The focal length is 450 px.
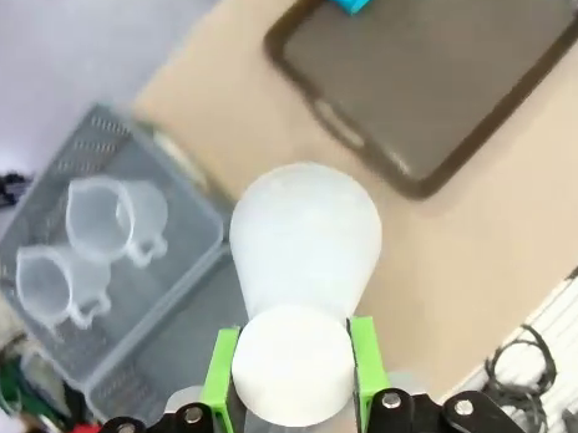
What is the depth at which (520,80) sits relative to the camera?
20.39 inches

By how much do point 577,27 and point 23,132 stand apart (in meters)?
1.891

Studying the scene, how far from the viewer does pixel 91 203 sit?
1.772 feet

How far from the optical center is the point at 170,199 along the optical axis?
60.1 centimetres

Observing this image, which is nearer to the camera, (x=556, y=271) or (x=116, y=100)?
(x=556, y=271)

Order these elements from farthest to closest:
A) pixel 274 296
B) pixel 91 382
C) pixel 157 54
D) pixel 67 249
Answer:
1. pixel 157 54
2. pixel 67 249
3. pixel 91 382
4. pixel 274 296

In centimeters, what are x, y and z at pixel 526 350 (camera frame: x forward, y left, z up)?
(68.4, -41.3, -22.6)

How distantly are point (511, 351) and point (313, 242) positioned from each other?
2.198ft

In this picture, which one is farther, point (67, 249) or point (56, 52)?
point (56, 52)

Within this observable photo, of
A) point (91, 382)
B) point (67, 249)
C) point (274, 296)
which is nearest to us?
point (274, 296)

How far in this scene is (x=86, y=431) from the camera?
4.930ft

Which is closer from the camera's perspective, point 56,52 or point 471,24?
point 471,24

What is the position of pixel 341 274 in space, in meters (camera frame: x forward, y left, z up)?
(0.165, -0.020, -0.021)

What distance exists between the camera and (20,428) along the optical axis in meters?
1.633

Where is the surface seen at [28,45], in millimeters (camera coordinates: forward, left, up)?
(1598, 1091, 739)

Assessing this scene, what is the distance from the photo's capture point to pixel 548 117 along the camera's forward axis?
52.3 cm

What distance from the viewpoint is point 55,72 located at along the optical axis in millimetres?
1592

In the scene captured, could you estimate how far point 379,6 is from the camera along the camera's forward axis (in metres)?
0.537

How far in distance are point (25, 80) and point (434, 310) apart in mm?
1802

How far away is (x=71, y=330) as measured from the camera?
585mm

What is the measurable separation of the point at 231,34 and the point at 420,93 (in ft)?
0.854

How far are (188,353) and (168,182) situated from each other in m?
0.248

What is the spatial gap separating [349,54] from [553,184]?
0.319m
